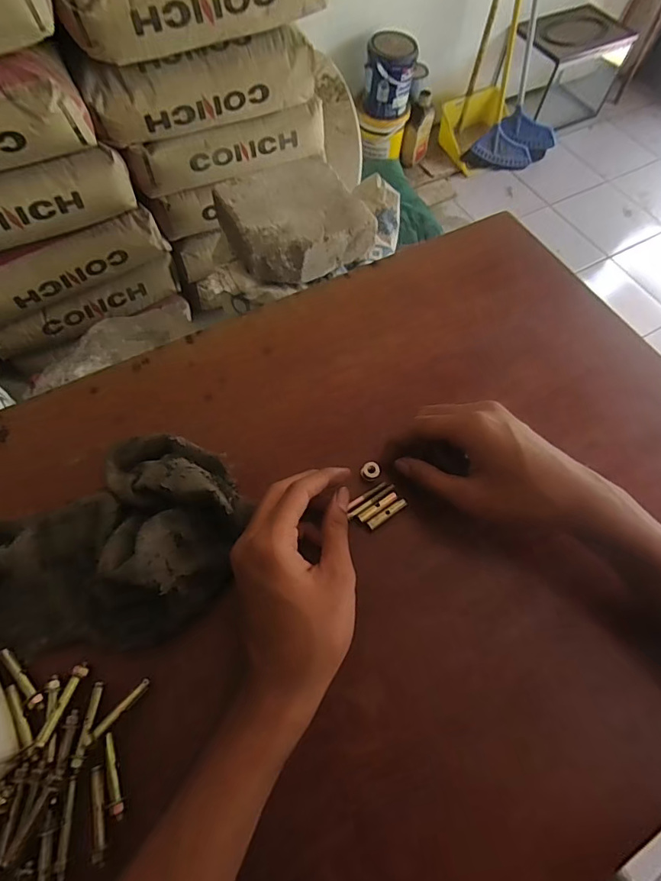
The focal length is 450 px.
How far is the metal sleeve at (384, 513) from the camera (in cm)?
35.4
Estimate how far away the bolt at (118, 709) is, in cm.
28.3
